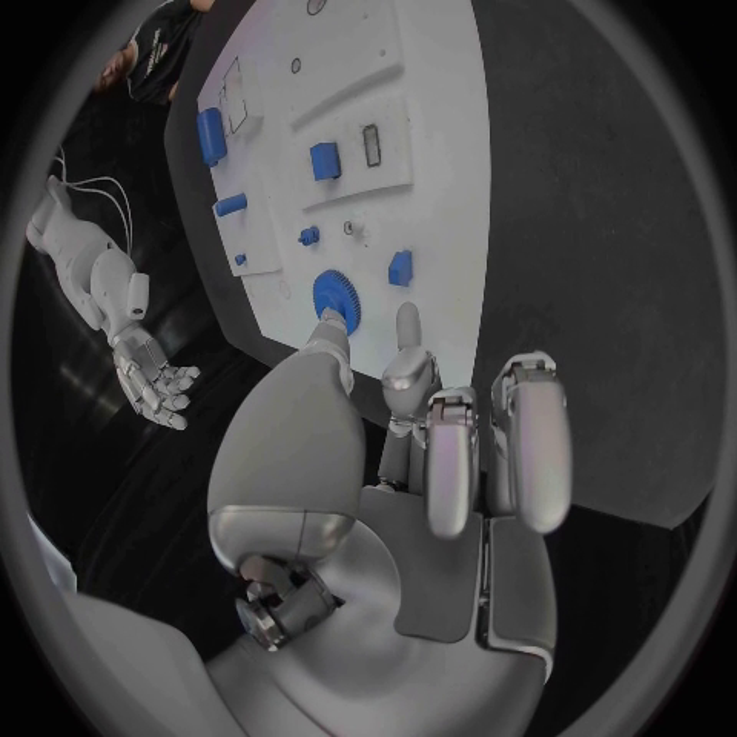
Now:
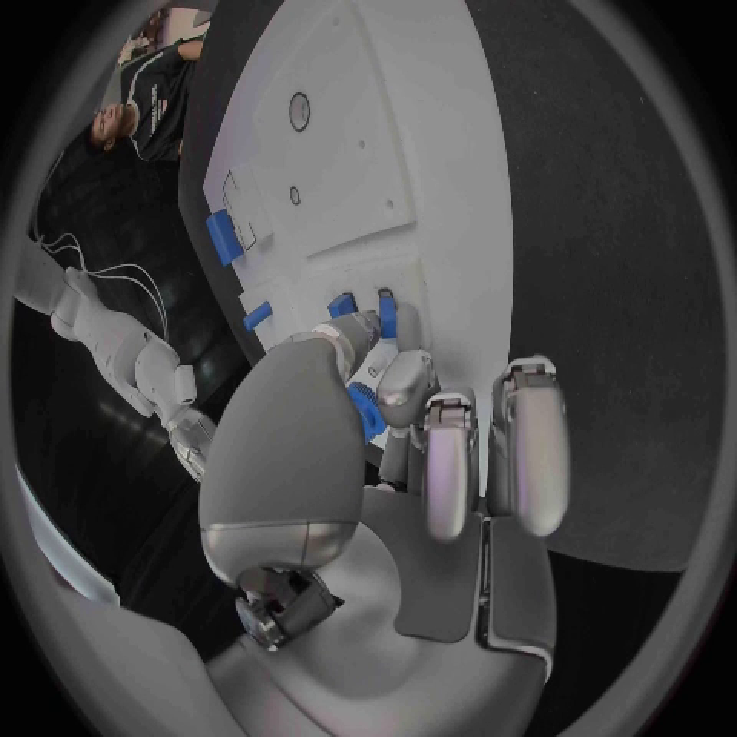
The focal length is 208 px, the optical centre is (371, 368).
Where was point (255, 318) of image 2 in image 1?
[226, 206]
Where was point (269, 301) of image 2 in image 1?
[245, 192]
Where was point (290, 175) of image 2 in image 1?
[296, 50]
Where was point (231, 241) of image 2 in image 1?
[216, 137]
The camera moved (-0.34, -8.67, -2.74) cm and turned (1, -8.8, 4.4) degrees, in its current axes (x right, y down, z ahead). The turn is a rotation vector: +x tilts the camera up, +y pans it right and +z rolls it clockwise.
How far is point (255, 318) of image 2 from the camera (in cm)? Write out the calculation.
Same point in image 1: (226, 206)
Lens distortion: too large to triangulate
Estimated depth ~ 22.9 cm
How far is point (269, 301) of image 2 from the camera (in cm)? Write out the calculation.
Same point in image 1: (245, 192)
Lens distortion: too large to triangulate
Estimated depth ~ 23.9 cm
